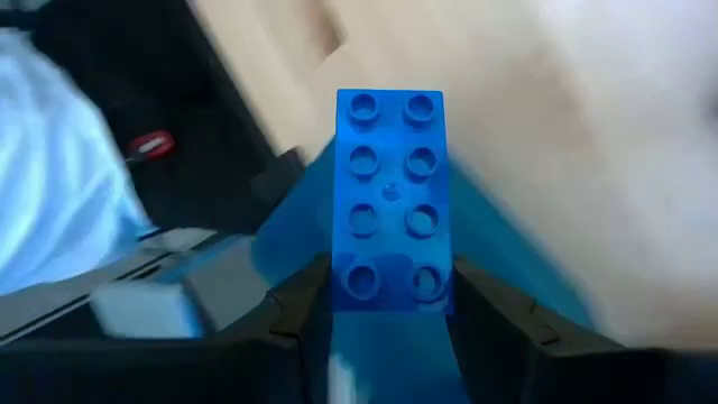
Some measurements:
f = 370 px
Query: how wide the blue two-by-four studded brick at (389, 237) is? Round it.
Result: 3 centimetres
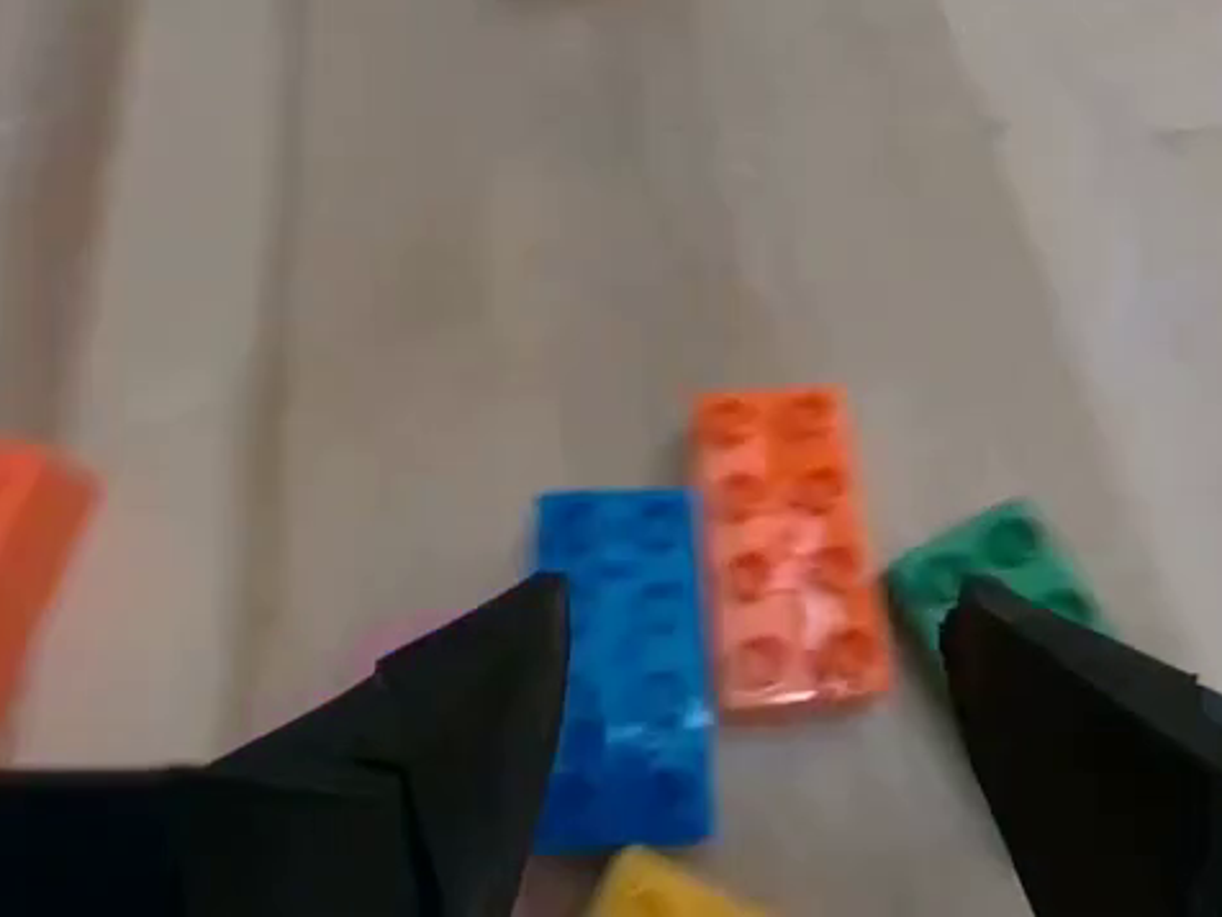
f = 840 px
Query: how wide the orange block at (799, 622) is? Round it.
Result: 3 centimetres
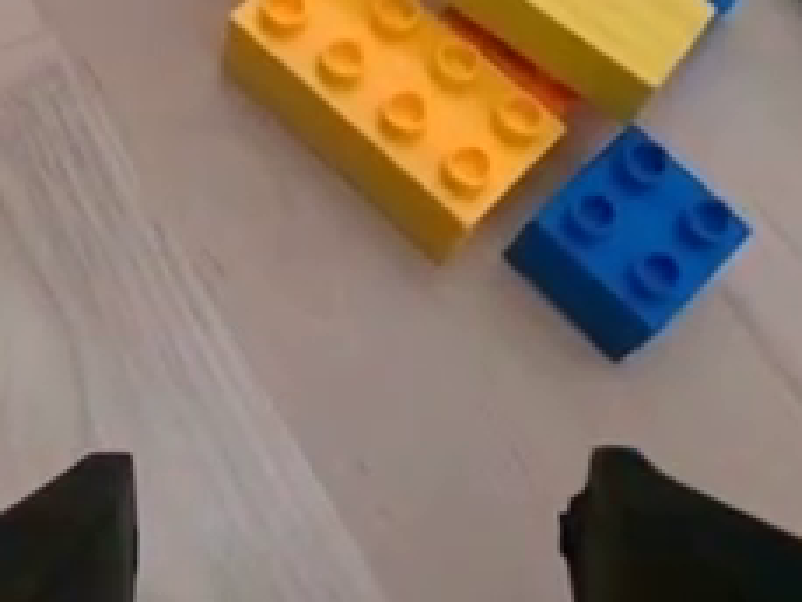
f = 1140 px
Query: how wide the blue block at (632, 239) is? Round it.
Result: 4 centimetres
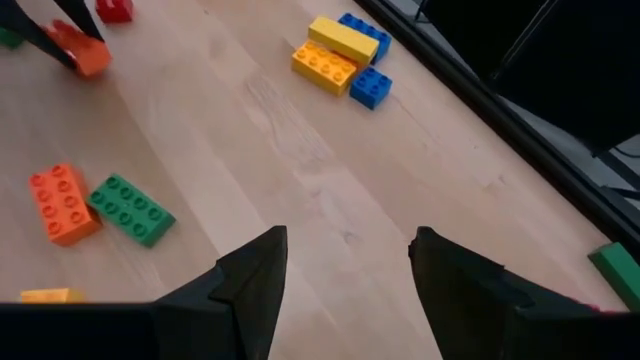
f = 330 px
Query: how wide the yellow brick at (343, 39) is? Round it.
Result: 3 centimetres
